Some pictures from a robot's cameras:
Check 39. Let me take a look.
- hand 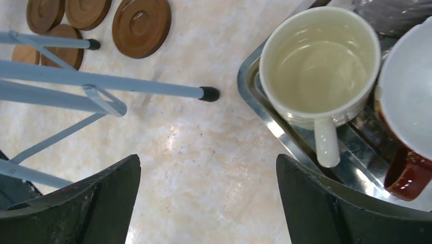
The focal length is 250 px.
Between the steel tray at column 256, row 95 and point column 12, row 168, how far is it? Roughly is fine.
Best guess: 28 cm.
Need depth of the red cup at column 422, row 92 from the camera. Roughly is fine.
Looks like 19 cm.
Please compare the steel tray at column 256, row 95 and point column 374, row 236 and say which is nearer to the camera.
Point column 374, row 236 is in front.
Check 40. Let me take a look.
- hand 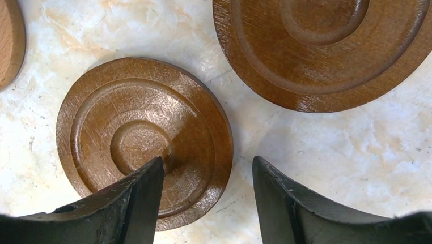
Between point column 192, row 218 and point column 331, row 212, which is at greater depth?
Farther: point column 192, row 218
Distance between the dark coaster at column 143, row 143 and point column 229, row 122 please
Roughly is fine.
Somewhere around 5 cm.
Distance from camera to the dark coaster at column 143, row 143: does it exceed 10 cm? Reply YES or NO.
YES
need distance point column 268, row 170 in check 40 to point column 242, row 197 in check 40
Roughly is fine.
Roughly 5 cm in a straight line.
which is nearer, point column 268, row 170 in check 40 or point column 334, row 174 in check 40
Pretty sure it's point column 268, row 170 in check 40.
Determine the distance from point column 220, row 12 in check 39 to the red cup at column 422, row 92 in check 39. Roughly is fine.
Somewhere around 25 cm.
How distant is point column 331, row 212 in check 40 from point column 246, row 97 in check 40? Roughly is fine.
Close to 8 cm.
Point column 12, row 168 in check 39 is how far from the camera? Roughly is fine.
About 26 cm from the camera.
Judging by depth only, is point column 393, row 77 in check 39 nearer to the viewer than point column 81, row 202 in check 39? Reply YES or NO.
NO
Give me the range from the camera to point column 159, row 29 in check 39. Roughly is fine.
About 36 cm.
